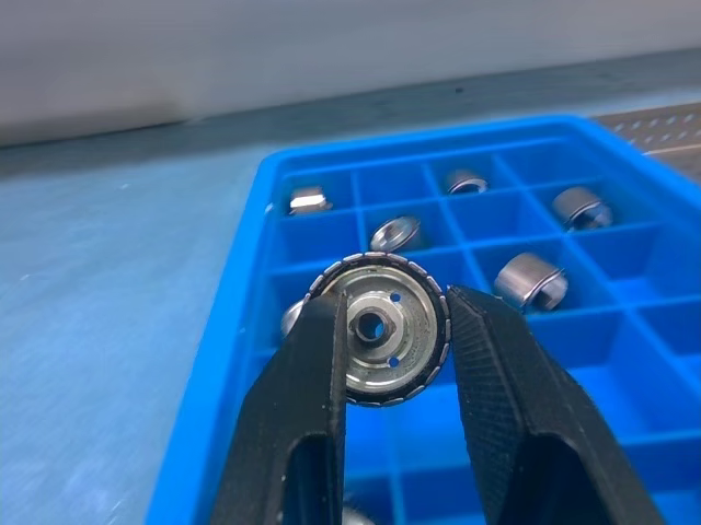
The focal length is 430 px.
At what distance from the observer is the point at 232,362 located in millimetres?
151

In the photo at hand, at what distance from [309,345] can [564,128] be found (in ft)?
0.988

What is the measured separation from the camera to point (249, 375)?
159 mm

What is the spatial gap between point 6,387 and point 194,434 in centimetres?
19.1

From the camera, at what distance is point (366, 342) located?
0.350ft

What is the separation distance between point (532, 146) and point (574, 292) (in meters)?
0.140

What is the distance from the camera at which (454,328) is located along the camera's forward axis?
97mm

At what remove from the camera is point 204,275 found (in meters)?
0.309

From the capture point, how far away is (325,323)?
0.081 meters

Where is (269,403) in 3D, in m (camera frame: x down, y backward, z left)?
(0.021, -0.064, 0.012)

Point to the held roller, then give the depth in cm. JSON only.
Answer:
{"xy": [386, 334], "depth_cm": 10.6}

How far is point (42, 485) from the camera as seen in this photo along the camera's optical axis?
7.40 inches

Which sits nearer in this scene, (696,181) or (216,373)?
(216,373)

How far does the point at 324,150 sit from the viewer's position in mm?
315

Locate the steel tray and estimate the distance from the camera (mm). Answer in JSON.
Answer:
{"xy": [657, 119], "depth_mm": 362}

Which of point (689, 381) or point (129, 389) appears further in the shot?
point (129, 389)

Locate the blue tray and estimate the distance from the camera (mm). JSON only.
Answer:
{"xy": [613, 362], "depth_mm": 182}

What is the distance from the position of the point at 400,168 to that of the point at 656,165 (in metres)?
0.156

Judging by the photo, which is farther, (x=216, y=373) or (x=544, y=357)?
(x=216, y=373)

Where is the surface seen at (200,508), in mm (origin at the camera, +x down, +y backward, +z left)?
(66, -114, 41)
